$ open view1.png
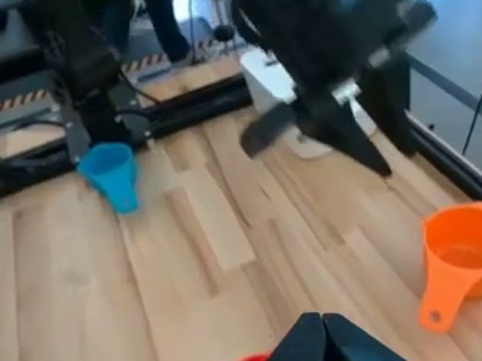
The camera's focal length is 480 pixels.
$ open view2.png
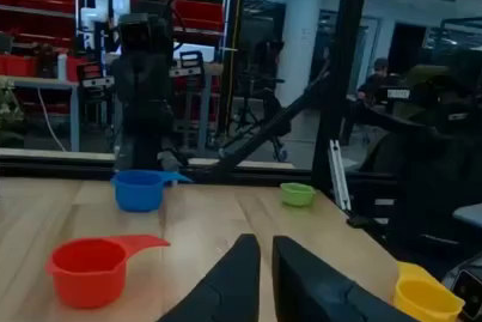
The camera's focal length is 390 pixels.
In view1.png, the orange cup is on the right.
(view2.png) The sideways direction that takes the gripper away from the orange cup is right.
